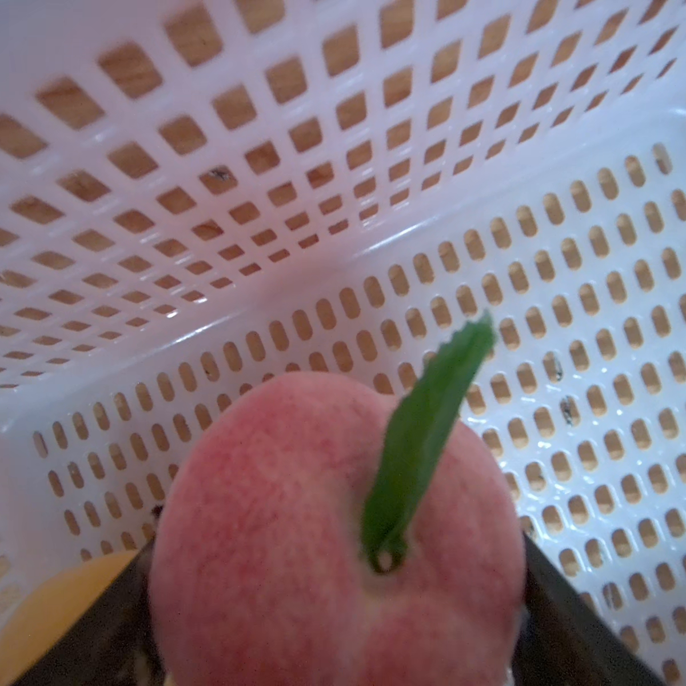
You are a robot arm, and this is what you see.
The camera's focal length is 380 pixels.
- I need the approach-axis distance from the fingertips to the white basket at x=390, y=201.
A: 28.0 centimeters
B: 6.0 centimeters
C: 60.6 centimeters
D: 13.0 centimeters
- B
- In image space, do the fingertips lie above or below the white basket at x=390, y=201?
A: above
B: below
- B
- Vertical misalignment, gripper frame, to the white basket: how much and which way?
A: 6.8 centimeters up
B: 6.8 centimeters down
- A
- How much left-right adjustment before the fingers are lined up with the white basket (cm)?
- 2.0 centimeters to the right
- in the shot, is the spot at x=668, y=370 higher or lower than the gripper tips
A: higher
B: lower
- A
